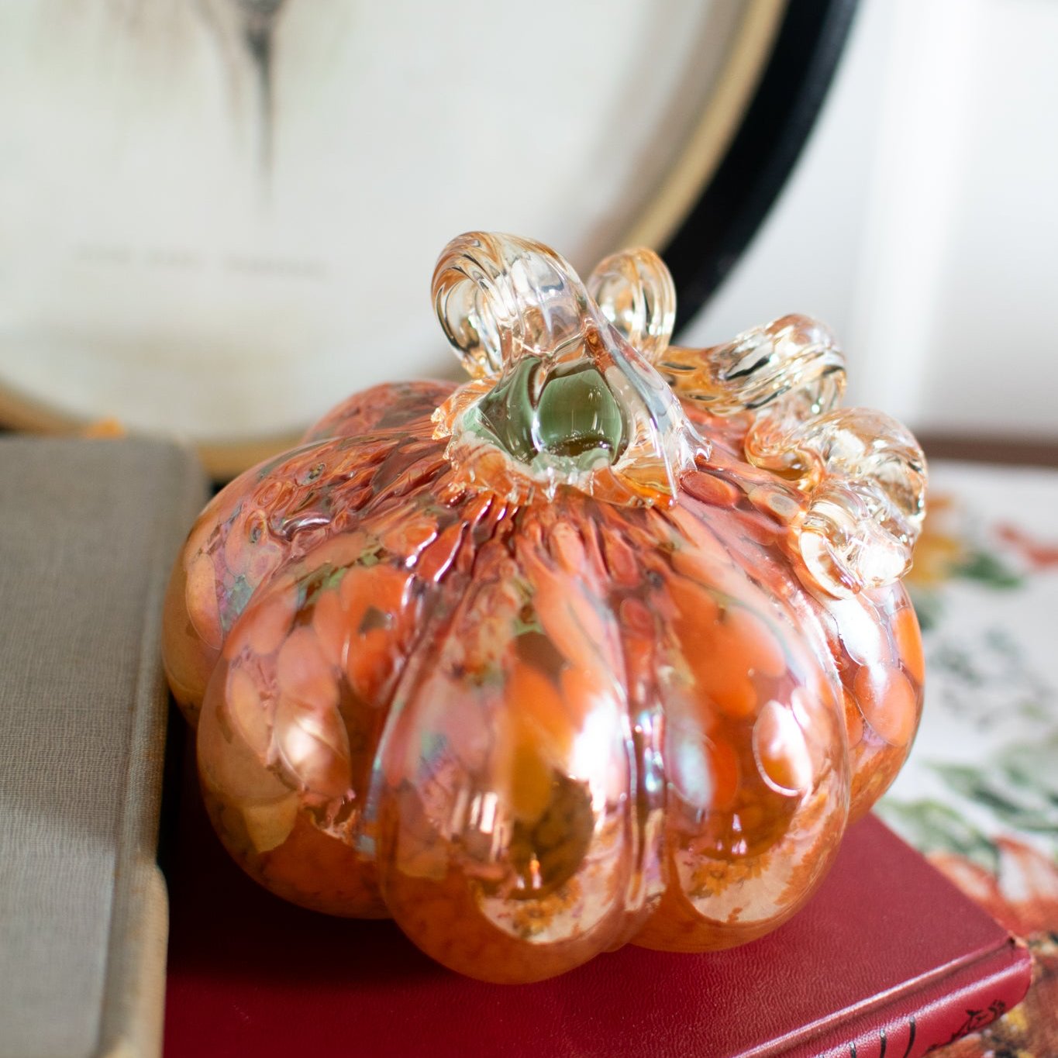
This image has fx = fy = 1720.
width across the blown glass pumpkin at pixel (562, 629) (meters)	0.140
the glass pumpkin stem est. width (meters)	0.050
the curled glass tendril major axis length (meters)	0.097
